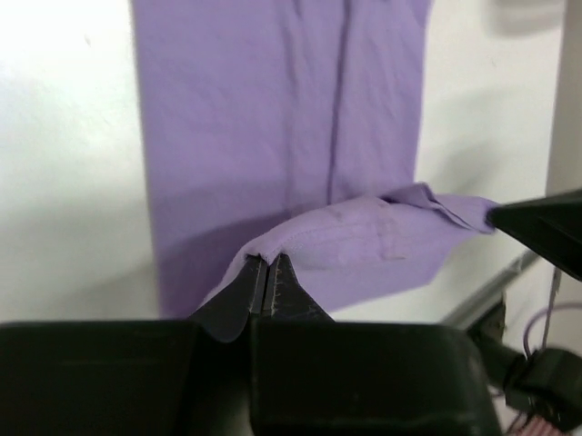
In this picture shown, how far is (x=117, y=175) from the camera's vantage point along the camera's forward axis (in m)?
0.195

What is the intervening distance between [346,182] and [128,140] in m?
0.166

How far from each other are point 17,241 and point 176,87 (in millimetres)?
114

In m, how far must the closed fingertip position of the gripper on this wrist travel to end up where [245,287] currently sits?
0.047

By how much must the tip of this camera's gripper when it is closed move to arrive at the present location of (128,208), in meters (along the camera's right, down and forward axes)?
(-0.083, -0.024, 0.053)

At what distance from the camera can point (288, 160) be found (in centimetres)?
25.5

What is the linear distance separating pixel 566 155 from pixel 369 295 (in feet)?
1.553

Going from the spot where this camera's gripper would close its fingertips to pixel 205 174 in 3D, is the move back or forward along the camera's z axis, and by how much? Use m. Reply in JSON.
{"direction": "forward", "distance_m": 0.072}

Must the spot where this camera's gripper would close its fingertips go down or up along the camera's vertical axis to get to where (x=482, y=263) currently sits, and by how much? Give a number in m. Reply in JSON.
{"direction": "down", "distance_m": 0.042}

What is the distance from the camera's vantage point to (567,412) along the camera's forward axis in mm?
392

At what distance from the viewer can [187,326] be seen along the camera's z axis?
4.1cm

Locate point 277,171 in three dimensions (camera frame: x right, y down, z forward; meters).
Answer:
(-0.004, -0.035, 0.252)

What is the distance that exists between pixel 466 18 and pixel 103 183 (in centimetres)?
37.2

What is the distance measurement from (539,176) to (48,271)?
0.641 meters

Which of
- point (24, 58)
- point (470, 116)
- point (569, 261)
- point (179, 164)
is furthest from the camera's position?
point (470, 116)

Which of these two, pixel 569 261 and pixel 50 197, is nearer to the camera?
pixel 50 197

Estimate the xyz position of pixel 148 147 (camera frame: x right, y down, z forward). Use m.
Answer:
(-0.076, -0.042, 0.200)

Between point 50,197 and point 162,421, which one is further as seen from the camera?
point 50,197

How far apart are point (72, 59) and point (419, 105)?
283 mm

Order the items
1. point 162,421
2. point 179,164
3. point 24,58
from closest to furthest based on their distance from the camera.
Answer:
1. point 162,421
2. point 24,58
3. point 179,164

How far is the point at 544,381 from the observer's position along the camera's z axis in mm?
409

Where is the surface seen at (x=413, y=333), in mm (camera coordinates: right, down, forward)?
(12, 10, 33)

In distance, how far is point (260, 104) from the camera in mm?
233

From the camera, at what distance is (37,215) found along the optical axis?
178 millimetres

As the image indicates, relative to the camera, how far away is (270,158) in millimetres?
246

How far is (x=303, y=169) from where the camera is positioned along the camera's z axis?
0.263m

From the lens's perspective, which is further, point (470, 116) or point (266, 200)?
point (470, 116)
